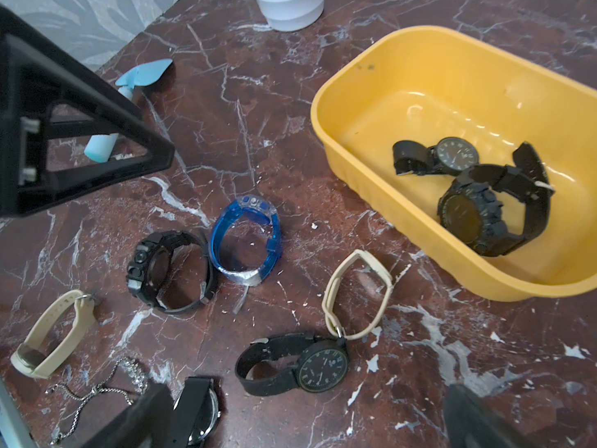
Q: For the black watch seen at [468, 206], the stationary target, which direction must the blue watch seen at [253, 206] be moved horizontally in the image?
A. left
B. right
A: B
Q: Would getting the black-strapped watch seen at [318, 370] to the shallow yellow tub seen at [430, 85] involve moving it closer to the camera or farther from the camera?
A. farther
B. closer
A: A
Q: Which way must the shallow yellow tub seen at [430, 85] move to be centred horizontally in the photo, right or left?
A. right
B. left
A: B
